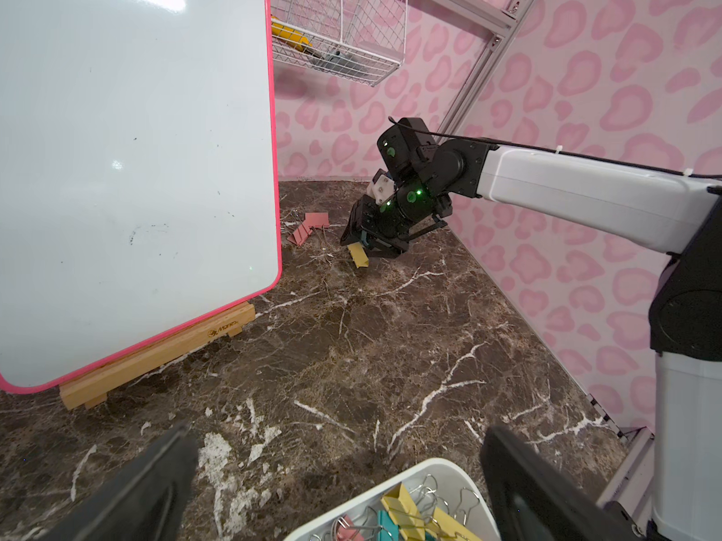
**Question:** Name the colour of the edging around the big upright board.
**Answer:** The edging is bright pink.

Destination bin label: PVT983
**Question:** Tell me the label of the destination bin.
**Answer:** The destination bin label is PVT983.

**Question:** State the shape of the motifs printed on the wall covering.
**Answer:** The motifs are heart-shaped.

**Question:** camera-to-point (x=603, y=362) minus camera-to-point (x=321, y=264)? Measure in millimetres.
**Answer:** approximately 124 millimetres

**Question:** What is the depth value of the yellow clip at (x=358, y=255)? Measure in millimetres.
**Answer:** approximately 531 millimetres

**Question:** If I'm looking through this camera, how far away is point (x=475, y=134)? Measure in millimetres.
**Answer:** approximately 787 millimetres

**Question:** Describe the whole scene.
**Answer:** A robot arm reaches over a dark, marble-patterned tabletop and holds a small yellow item near some small reddish ones. A large upright board stands on the left, and a container of colourful clips sits at the bottom. Patterned walls and a wire basket are in the background.

